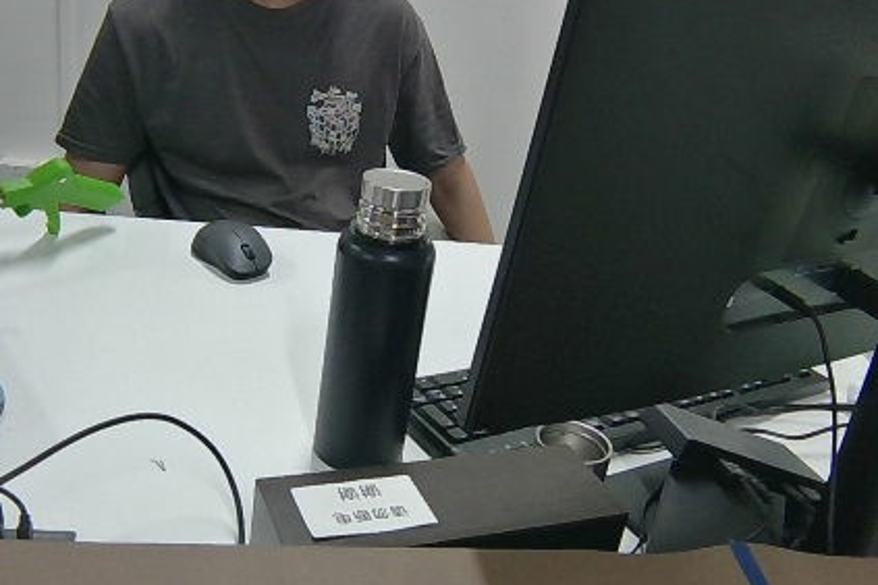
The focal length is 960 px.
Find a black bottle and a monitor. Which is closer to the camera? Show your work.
Black bottle: at (385, 249), depth ≈ 65.7 cm
Monitor: at (781, 38), depth ≈ 50.1 cm
Depths: 50.1 < 65.7
Answer: monitor
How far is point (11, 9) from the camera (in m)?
2.125
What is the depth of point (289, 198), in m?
1.372
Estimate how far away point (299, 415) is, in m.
0.787
